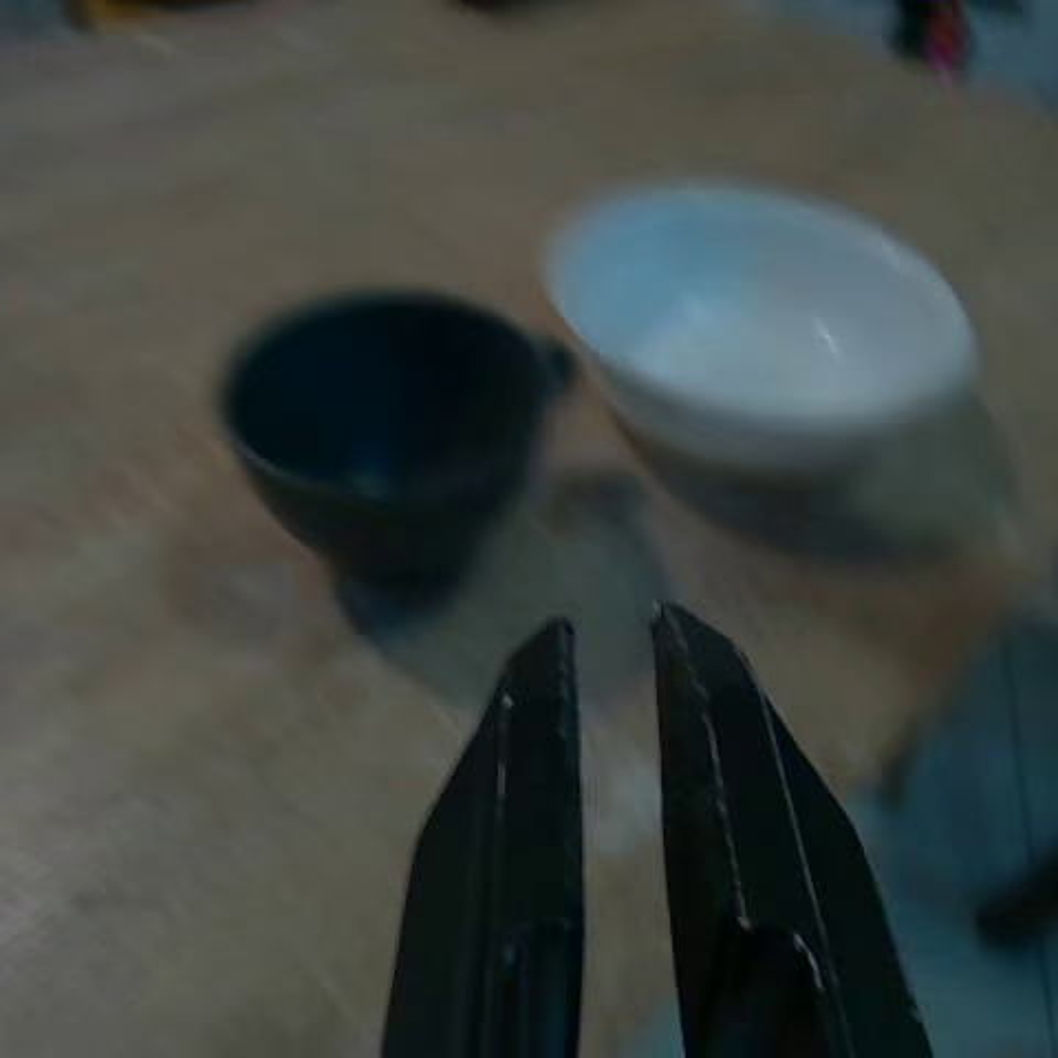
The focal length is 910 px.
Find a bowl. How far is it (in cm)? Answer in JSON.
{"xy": [765, 331], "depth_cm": 37.5}
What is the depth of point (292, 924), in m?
0.21
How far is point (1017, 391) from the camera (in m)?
0.39
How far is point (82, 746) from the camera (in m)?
0.24
